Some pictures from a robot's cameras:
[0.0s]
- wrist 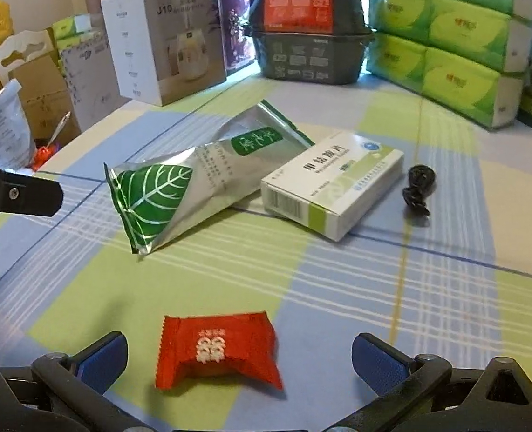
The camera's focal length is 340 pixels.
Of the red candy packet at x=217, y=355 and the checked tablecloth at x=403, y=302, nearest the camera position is the red candy packet.
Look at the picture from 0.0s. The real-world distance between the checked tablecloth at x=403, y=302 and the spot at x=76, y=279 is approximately 22.9cm.
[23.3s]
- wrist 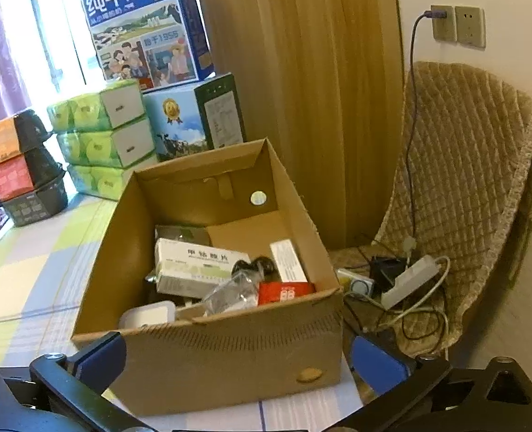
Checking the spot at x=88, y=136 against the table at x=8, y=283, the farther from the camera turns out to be the spot at x=88, y=136.
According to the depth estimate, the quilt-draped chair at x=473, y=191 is 61.6cm from the camera.
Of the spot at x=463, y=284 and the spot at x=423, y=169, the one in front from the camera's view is the spot at x=463, y=284.
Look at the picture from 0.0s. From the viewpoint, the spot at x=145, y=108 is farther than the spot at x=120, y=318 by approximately 28.8cm.
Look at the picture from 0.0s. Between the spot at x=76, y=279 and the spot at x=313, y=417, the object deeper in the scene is the spot at x=76, y=279.
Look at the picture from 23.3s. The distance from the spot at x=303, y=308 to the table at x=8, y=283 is 60.4cm.
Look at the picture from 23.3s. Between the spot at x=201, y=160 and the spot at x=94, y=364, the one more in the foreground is the spot at x=94, y=364.
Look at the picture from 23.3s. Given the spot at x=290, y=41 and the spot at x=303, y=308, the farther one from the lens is the spot at x=290, y=41.
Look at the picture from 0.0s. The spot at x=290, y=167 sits 28.3cm from the camera.
